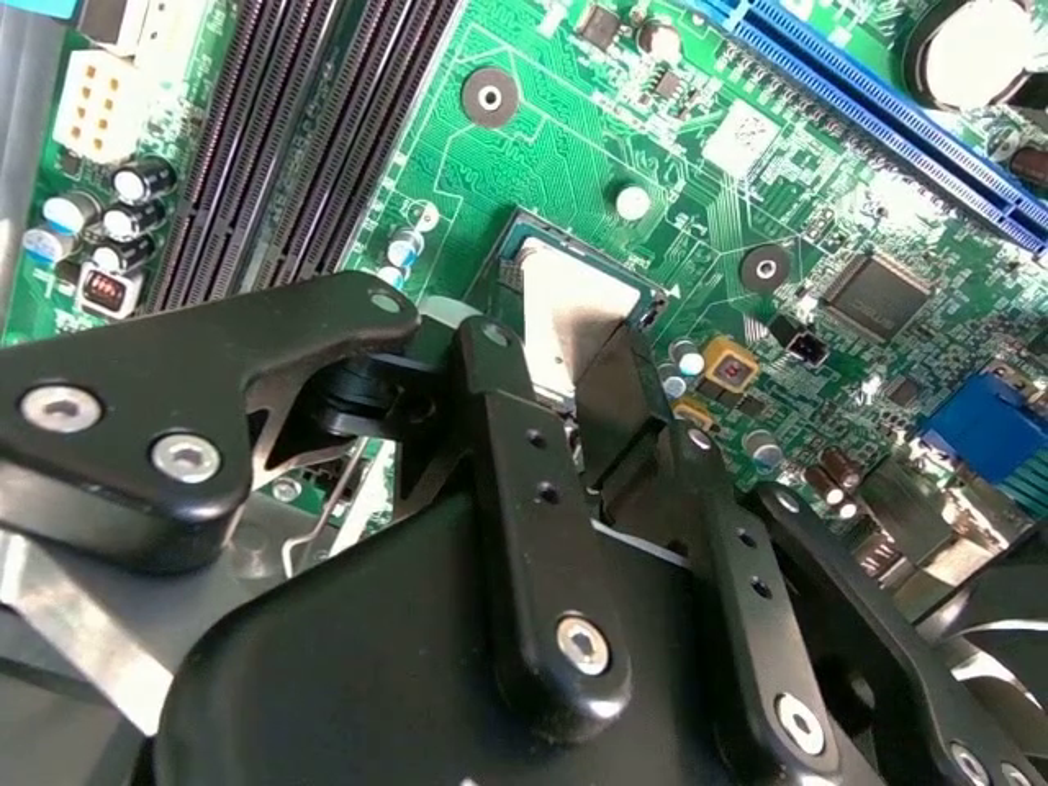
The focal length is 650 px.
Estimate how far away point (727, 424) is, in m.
0.176
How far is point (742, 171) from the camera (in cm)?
14.4
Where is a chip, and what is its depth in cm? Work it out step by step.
Location: (875, 295)
Opposite edges: (856, 328), (896, 267)
Apparent span = √((896 − 856)² + (328 − 267)²) = 73 px
Actual span ≈ 1.7 cm
Depth = focal length × actual span / apparent span = 650 × 1.7 / 73 = 15.1 cm
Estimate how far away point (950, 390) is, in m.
0.171
